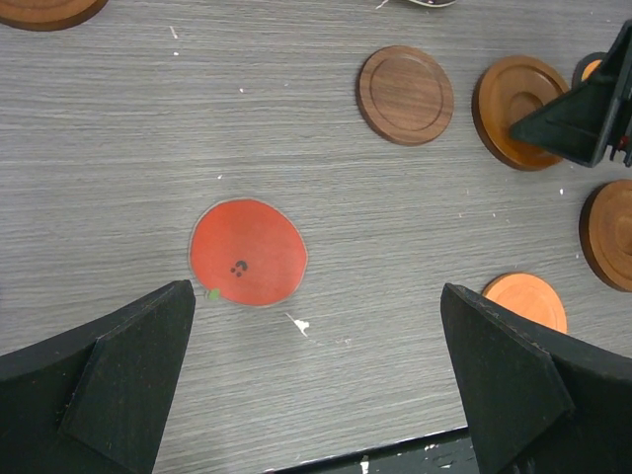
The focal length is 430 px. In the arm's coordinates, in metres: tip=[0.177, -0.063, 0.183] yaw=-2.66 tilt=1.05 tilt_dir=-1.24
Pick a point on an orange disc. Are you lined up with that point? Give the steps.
Orange disc: at (246, 244)
Going straight down, the gripper lands at: (259, 299)
Offset right in the picture ~ -0.011 m
Offset up in the picture ~ 0.041 m
Picture right, in the arm's axes = (cos(yaw), sin(yaw)) = (cos(-2.66), sin(-2.66)) = (-0.886, -0.463)
Picture up, in the arm's axes = (-sin(yaw), cos(yaw)) = (0.463, -0.886)
Move = offset right * picture right + offset up * picture up = -0.011 * (-0.886, -0.463) + 0.041 * (0.463, -0.886) = (0.029, -0.031) m
Target = tip + move = (0.177, -0.063) + (0.029, -0.031) = (0.206, -0.094) m
Length of the move = sqrt(0.029**2 + (-0.031)**2) = 0.042 m
Lined up (within 0.02 m)? 0.042 >= 0.02, so no
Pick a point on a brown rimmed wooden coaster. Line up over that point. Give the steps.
Brown rimmed wooden coaster: at (519, 84)
Going straight down, the gripper lands at: (259, 299)
Offset right in the picture ~ 0.236 m
Offset up in the picture ~ 0.198 m
Picture right, in the arm's axes = (cos(yaw), sin(yaw)) = (cos(-2.66), sin(-2.66)) = (-0.886, -0.463)
Picture up, in the arm's axes = (-sin(yaw), cos(yaw)) = (0.463, -0.886)
Move = offset right * picture right + offset up * picture up = 0.236 * (-0.886, -0.463) + 0.198 * (0.463, -0.886) = (-0.117, -0.285) m
Target = tip + move = (0.177, -0.063) + (-0.117, -0.285) = (0.060, -0.348) m
Length of the move = sqrt((-0.117)**2 + (-0.285)**2) = 0.308 m
Lined up before moving (within 0.02 m)? 0.308 >= 0.02, so no
